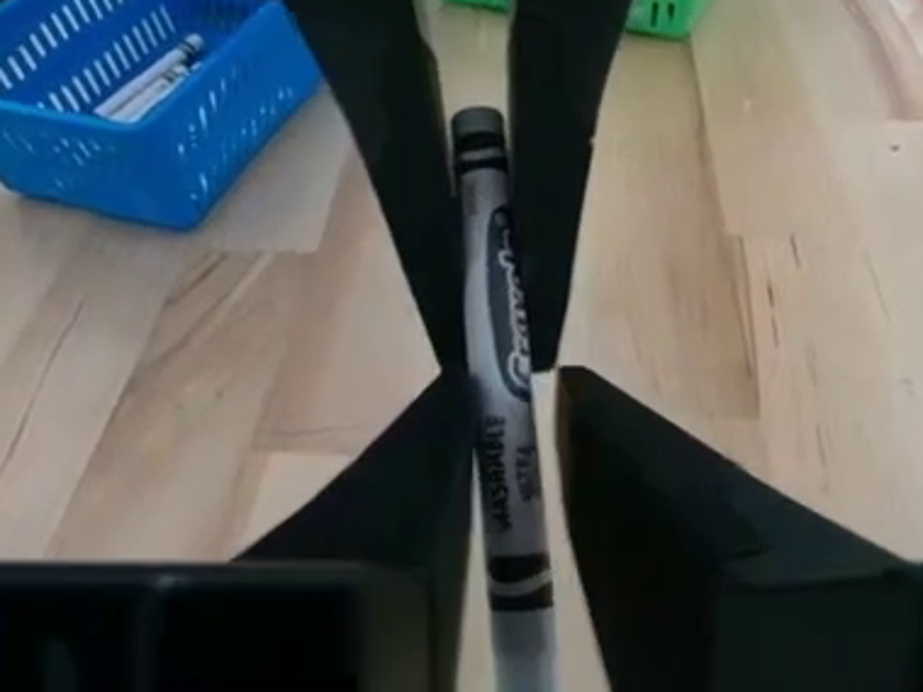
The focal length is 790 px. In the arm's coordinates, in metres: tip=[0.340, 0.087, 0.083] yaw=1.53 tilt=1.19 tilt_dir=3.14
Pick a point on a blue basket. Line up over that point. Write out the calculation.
Blue basket: pixel (113, 71)
Where the gripper would land: (528, 662)
Gap right in the image ≈ -0.167 m
Gap up in the image ≈ 0.244 m
Image right, in the arm's axes = (cos(yaw), sin(yaw)) = (cos(1.53), sin(1.53)) = (0.041, 0.999)
Image up, in the arm's axes = (-sin(yaw), cos(yaw)) = (-0.999, 0.041)
Move = gap right · image right + gap up · image up = -0.167 · (0.041, 0.999) + 0.244 · (-0.999, 0.041) = (-0.251, -0.157) m
Goal = tip + move = (0.340, 0.087) + (-0.251, -0.157) = (0.089, -0.070) m
Distance to move = √((-0.251)² + (-0.157)²) = 0.296 m
Lined up to begin with (within 0.02 m)? 0.296 ≥ 0.02, so no
